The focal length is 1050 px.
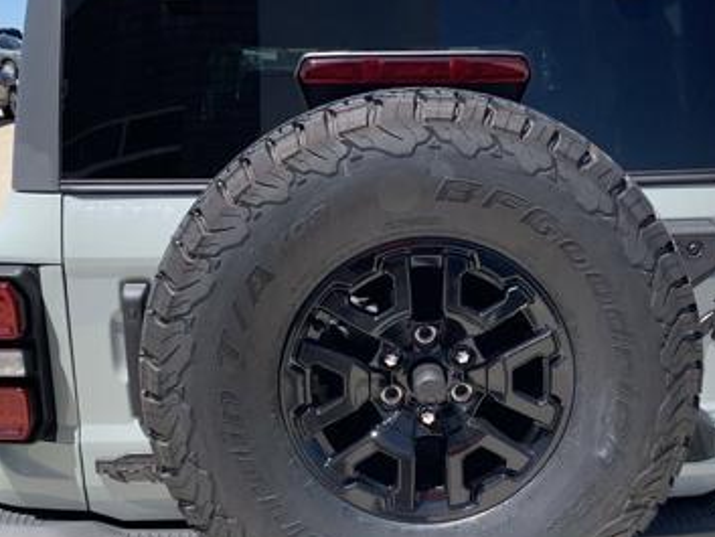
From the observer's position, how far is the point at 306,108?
89.8 inches

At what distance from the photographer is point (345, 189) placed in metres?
1.82

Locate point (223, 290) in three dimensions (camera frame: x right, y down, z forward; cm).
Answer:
(-23, 4, 184)

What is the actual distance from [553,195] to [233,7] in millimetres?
876

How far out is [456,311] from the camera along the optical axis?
1910mm

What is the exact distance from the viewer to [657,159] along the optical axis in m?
2.29

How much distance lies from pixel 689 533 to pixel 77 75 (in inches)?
63.7

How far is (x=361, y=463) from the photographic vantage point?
199 cm

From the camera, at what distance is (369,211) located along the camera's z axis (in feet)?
5.98

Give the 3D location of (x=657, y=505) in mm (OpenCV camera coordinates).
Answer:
(561, 443, 1914)

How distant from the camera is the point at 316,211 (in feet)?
5.95

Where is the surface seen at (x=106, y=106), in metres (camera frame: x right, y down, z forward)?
(-0.52, -0.34, 2.29)

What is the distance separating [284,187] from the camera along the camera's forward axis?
182 cm

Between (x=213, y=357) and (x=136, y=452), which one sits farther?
(x=136, y=452)

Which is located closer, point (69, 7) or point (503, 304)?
point (503, 304)

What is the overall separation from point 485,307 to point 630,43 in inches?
29.5

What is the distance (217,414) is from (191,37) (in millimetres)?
863

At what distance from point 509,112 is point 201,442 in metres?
0.79

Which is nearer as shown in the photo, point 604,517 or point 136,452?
point 604,517

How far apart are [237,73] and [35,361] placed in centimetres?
73

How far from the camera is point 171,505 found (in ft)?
7.40
